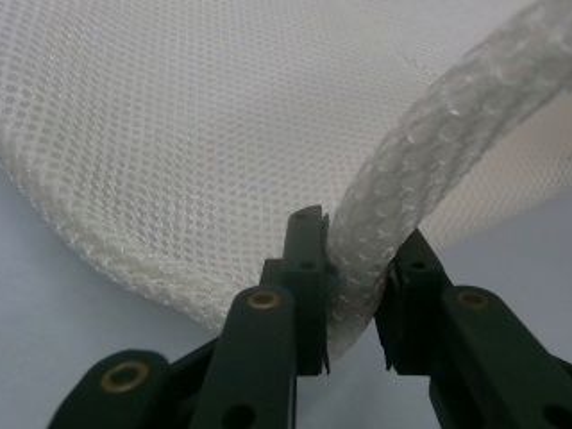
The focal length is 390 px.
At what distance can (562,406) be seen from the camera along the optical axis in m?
0.046

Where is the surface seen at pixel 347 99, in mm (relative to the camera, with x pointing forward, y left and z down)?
(187, -30, -56)

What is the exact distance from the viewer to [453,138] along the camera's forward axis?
61 millimetres

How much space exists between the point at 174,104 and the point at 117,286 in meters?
0.079

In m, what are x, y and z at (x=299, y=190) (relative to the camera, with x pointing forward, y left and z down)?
(0.154, -0.005, -0.010)

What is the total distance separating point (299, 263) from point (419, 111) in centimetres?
3.7

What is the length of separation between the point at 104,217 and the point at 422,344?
0.300 feet

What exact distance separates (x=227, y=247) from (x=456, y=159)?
0.081m

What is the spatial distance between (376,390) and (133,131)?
126 millimetres

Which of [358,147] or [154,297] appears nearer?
[154,297]

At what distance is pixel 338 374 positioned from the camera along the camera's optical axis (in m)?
0.134

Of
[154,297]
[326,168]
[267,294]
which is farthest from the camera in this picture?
[326,168]

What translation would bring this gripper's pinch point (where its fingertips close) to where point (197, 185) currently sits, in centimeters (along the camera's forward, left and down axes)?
(2.6, 4.7, -1.8)

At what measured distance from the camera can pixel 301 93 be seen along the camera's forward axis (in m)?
0.181

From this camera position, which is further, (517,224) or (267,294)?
(517,224)

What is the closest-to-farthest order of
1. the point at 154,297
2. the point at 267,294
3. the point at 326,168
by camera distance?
1. the point at 267,294
2. the point at 154,297
3. the point at 326,168

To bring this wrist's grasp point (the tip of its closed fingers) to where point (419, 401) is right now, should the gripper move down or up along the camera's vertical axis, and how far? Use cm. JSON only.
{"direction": "down", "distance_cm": 6.0}

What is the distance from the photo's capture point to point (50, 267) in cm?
12.8

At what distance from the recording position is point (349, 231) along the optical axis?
0.078 metres

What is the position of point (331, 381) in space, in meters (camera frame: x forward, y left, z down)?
(0.133, -0.016, 0.058)

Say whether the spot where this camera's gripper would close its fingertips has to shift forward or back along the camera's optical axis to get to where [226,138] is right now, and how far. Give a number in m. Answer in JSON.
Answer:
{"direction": "forward", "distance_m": 0.045}

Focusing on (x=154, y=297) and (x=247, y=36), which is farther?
(x=247, y=36)

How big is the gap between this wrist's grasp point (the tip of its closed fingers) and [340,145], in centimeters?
7.1

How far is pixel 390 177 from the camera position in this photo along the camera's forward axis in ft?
0.223

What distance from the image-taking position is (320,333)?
0.250 ft

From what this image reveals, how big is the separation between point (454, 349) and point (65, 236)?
10.3 cm

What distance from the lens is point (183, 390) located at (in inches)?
2.49
